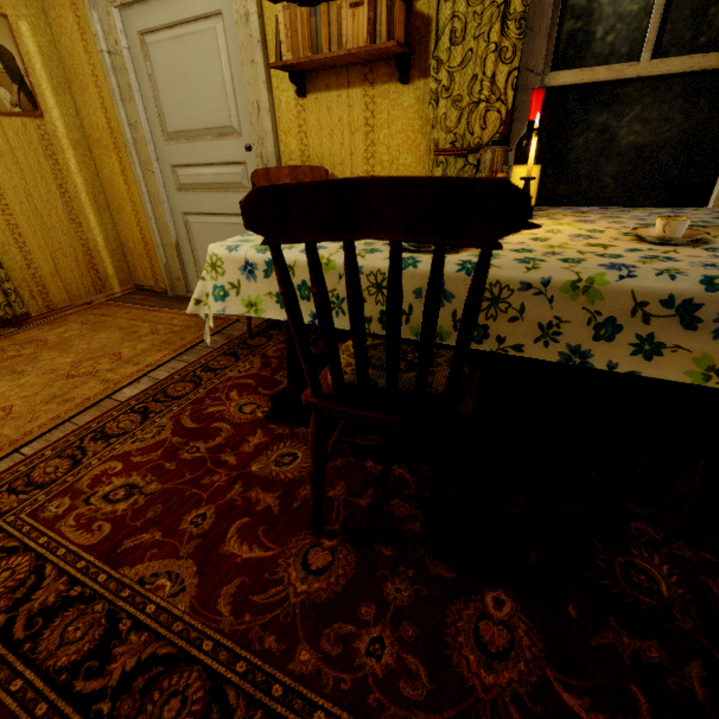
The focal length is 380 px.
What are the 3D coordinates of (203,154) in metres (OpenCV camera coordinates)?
(-1.24, -1.62, 3.01)

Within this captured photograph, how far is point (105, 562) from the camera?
1.23 m

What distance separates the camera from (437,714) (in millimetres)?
870

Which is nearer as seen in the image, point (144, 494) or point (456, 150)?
point (144, 494)

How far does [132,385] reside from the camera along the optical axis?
2268 millimetres

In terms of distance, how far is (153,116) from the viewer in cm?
305

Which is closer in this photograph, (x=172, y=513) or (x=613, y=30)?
(x=172, y=513)

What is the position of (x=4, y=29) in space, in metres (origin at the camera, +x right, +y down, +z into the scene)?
(-2.62, -2.44, 2.79)

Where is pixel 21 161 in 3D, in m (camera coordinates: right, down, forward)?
(-2.70, -1.58, 3.01)

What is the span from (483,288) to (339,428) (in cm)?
80

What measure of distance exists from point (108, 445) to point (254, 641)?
4.01 feet

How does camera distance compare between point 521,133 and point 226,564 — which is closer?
point 226,564

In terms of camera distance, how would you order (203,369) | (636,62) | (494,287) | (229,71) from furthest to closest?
1. (229,71)
2. (203,369)
3. (636,62)
4. (494,287)

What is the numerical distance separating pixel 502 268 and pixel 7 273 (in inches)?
151

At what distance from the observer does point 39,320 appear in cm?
329

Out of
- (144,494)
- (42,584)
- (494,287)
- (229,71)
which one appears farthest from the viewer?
(229,71)

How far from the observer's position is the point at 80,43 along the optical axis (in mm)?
2983

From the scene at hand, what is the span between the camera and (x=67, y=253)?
340 cm

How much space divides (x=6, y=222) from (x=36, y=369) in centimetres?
143

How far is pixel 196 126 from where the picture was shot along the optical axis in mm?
2924

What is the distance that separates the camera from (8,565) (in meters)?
1.23

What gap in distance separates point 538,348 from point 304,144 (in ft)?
7.35

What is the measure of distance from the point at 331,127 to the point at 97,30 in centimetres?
203
